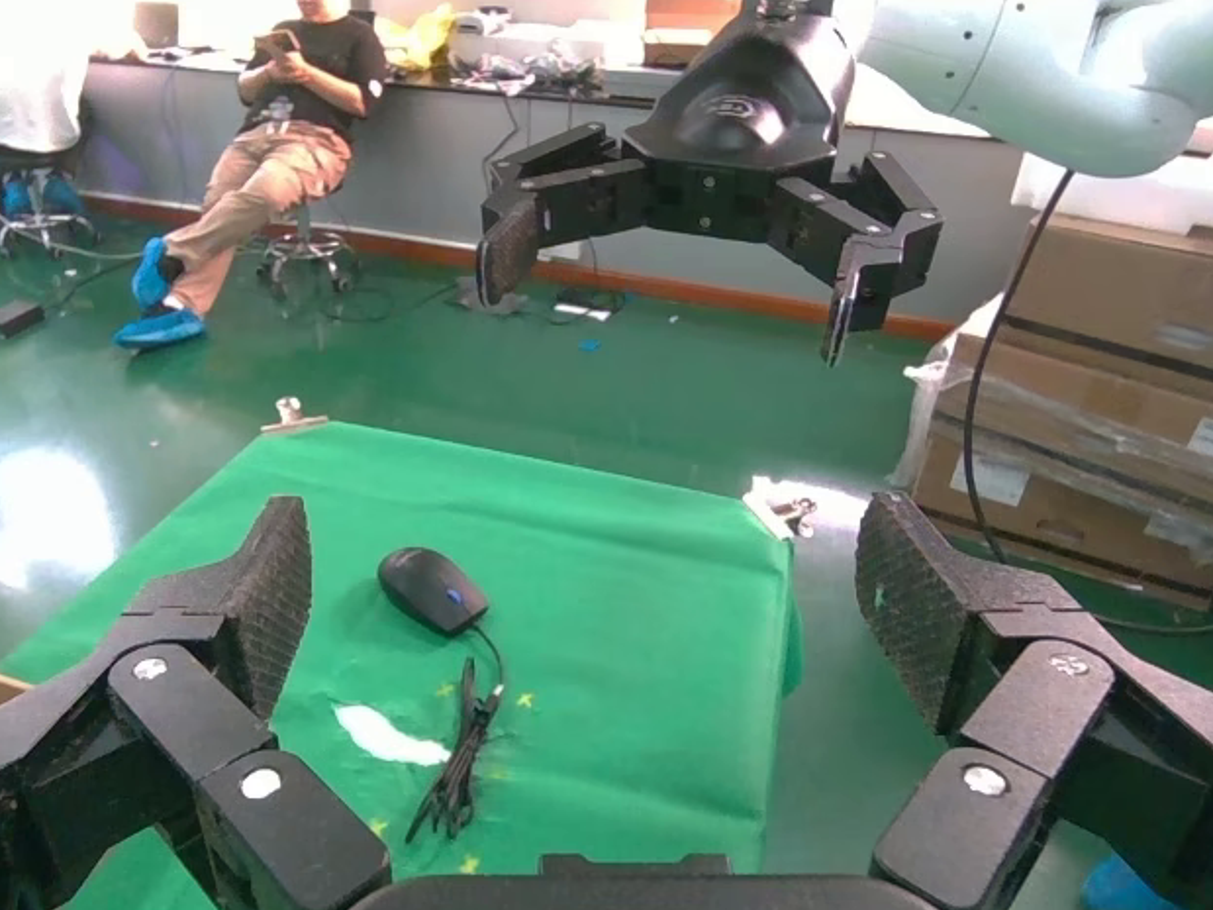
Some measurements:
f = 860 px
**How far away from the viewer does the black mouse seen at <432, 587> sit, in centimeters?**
The black mouse seen at <432, 587> sits about 72.2cm away.

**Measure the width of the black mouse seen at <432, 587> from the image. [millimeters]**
Just about 58mm.

